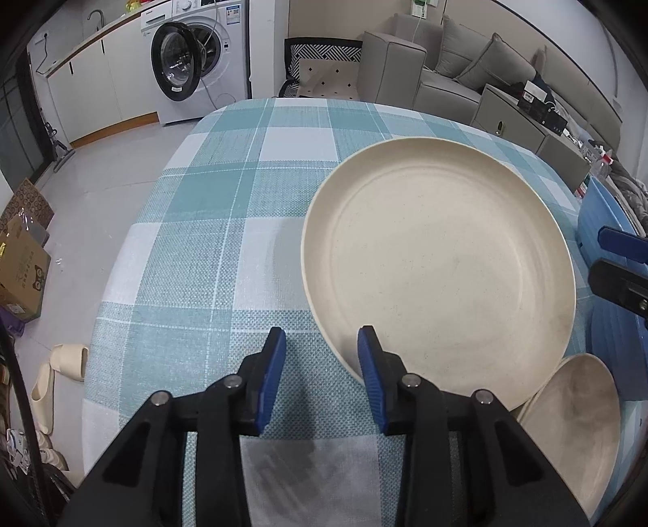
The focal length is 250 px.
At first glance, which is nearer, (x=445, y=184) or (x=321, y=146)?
(x=445, y=184)

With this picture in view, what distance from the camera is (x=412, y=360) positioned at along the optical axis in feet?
0.420

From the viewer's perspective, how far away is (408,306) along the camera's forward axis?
0.478 feet

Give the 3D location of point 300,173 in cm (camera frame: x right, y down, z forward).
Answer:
(-1.9, -8.5, 20.9)

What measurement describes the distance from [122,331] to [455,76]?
1827 millimetres

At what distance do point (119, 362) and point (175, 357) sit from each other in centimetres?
4.5

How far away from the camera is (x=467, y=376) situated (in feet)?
0.392

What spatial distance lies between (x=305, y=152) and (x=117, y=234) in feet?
3.029

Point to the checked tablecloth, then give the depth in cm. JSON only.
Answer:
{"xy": [227, 251], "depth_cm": 15.9}

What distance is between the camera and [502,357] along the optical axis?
0.403 feet

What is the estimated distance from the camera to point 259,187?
195 millimetres

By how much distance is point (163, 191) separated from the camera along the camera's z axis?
7.45 inches

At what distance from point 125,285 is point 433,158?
26.2 cm

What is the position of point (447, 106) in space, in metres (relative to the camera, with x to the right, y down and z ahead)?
(0.604, -0.783, 0.898)

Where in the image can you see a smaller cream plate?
[574,425]

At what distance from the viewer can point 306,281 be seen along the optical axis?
0.425 feet

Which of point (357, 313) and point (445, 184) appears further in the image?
point (445, 184)

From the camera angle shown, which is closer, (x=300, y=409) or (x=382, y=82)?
(x=300, y=409)

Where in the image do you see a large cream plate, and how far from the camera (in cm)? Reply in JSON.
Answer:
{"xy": [438, 276], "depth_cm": 15.5}

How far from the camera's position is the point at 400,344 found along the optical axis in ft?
0.438
